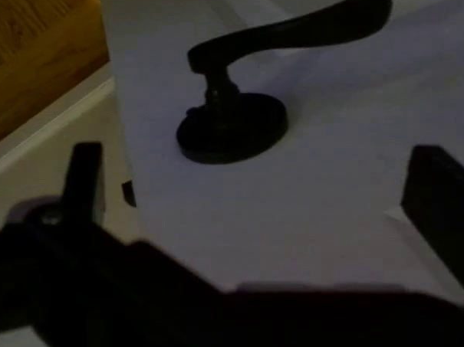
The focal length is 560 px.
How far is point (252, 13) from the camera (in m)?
0.490
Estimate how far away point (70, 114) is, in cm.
118.1
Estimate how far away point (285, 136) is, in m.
0.306
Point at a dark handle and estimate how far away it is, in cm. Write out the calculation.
Pixel: (349, 20)
Endpoints: (192, 69), (391, 4)
Size in pixels = √((391 − 192)² + (69 − 4)²) = 209 px
Real size ≈ 10.7 cm
Distance from the camera = focal length × real size ÷ size in pixels = 560 × 10.7 ÷ 209 = 28.7 cm
